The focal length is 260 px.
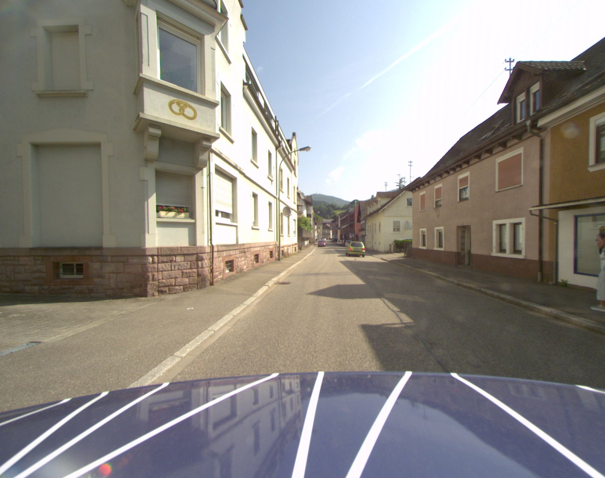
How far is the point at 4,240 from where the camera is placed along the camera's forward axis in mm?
7546

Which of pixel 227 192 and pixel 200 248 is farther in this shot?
pixel 227 192

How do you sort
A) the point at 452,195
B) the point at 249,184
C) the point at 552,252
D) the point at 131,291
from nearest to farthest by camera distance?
the point at 131,291
the point at 552,252
the point at 249,184
the point at 452,195

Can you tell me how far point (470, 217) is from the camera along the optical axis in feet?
40.1

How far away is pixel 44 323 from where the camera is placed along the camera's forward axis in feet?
18.4

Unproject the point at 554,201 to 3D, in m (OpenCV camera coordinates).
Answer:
(8.06, -1.20, 7.65)

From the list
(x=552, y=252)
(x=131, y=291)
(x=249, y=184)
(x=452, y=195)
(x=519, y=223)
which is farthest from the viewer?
(x=452, y=195)

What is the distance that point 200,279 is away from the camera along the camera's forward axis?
314 inches

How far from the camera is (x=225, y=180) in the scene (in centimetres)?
1035

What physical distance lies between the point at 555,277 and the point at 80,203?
14086mm

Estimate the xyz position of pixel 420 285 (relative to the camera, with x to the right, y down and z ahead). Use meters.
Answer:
(4.60, 1.79, 9.65)

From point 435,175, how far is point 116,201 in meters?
15.5

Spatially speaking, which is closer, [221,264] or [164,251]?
[164,251]

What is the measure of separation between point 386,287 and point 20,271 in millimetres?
10623

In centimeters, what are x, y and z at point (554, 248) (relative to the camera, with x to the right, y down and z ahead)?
(808, 29, 763)

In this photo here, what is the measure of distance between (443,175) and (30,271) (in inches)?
706

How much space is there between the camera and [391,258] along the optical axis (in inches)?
845

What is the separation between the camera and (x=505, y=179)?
32.5 ft

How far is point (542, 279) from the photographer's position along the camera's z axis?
26.2 ft

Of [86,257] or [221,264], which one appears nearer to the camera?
[86,257]

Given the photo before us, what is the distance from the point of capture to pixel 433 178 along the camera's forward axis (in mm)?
15653

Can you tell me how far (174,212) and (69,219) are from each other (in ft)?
8.21

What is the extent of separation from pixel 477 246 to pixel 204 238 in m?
11.9
